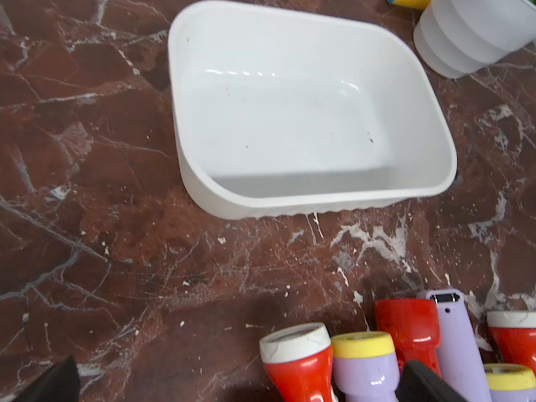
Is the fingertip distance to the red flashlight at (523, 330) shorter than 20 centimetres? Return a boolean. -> false
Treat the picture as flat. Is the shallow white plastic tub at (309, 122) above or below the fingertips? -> The shallow white plastic tub at (309, 122) appears above the fingertips in the picture.
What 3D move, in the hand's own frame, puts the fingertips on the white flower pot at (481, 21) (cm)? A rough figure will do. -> 27 centimetres to the right, 8 centimetres up and 34 centimetres forward to reach the white flower pot.
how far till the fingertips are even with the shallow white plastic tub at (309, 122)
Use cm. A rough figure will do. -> That'd be 27 centimetres.
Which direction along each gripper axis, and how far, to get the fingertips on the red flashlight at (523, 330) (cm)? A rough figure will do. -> The hand-frame displacement from the fingertips to the red flashlight at (523, 330) is 25 centimetres to the right, 14 centimetres down and 14 centimetres forward.
